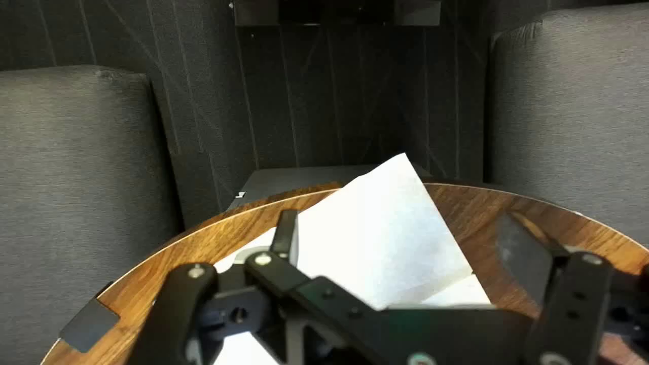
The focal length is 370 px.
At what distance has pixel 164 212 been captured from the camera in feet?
3.768

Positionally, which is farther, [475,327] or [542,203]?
[542,203]

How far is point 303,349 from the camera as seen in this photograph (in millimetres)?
100

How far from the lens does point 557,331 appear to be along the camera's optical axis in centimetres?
7.7

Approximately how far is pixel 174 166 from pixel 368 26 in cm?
82.4

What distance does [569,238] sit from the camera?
0.308 m

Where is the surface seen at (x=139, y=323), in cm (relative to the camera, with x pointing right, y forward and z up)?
(-16.0, 31.7, -11.9)

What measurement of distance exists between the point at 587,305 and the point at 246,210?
24.2 cm

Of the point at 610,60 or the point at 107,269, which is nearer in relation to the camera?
the point at 610,60

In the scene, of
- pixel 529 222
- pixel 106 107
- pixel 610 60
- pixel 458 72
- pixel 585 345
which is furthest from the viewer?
pixel 458 72

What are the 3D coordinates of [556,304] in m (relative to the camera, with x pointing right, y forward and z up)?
(0.054, 0.088, -0.029)

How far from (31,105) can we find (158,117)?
1.234ft

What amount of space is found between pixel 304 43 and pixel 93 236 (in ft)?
2.802

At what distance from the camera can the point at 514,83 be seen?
3.333 ft

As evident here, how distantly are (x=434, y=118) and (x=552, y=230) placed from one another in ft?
3.411

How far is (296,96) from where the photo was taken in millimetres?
1270

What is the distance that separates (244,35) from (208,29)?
11.6 cm

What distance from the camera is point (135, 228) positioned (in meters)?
1.053

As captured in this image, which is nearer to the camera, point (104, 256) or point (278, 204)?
point (278, 204)

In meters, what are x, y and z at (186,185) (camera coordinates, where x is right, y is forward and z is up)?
(-0.506, 1.344, -0.007)

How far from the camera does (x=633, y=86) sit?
87.9 centimetres

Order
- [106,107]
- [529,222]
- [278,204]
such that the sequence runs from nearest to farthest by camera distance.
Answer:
[529,222], [278,204], [106,107]

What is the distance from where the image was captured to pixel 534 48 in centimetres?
94.8
